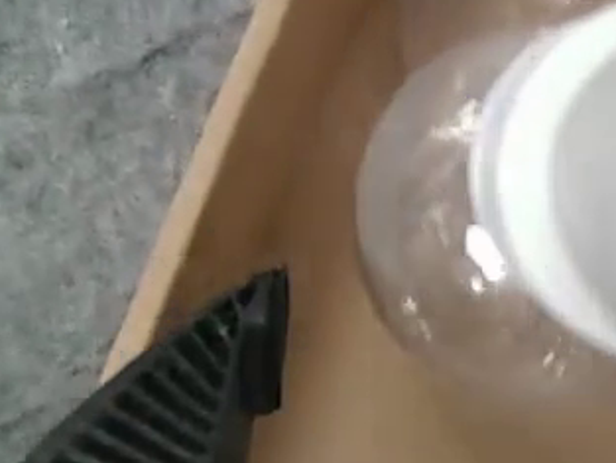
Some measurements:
Question: i need the depth for pixel (x=56, y=223)
(in inches)
Answer: 7.2 in

Question: For this image, determine the depth of the box seen at (x=276, y=66). (in inches)
Answer: 5.4 in

Question: What's the range from the camera to pixel (x=162, y=4) (inches)?
Answer: 7.5 in

Question: How far is pixel (x=56, y=223) located from pixel (x=182, y=148) (inches)?
Answer: 1.1 in

